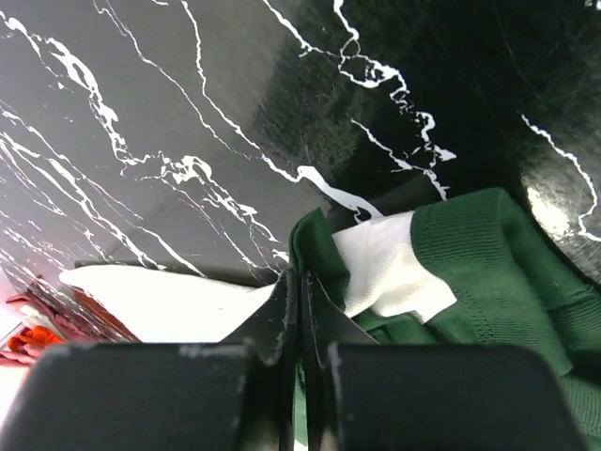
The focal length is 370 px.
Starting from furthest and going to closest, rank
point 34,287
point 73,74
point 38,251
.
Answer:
point 34,287 → point 38,251 → point 73,74

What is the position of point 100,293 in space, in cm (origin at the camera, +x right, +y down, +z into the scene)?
(-22.8, 7.1, 40.7)

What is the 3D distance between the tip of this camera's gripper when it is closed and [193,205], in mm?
84

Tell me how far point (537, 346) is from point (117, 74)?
0.642 feet

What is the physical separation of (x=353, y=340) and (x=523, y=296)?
68 millimetres

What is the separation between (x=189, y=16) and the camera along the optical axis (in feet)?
0.406

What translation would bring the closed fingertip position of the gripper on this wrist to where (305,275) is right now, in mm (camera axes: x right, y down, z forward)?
(2, -3, -16)

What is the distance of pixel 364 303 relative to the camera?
0.144 metres

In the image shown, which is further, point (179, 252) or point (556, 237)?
point (179, 252)

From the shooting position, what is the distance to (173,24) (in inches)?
5.07

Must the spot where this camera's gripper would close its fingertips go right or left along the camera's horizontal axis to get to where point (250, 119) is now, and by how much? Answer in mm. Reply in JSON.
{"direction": "left", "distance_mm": 19}

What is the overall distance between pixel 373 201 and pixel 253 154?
0.175ft

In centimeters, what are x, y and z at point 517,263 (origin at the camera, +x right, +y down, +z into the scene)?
(6.8, 1.1, 11.5)

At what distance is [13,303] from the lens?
642 mm

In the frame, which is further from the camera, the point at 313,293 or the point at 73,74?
the point at 73,74

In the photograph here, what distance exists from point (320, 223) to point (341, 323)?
54mm

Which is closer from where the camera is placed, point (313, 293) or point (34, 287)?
point (313, 293)

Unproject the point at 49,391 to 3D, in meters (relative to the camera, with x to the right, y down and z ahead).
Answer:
(-0.022, 0.014, 0.032)

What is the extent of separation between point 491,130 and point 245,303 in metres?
0.167

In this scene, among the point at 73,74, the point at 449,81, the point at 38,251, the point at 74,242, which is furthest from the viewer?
the point at 38,251

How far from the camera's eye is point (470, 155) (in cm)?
10.9

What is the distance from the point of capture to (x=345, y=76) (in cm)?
11.2

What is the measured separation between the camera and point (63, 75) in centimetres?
18.0

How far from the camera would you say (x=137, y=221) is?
9.74 inches

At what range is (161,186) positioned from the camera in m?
0.203

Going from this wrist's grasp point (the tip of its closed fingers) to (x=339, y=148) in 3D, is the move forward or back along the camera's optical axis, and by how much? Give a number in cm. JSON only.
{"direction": "back", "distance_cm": 1.9}

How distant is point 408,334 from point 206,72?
13.0 cm
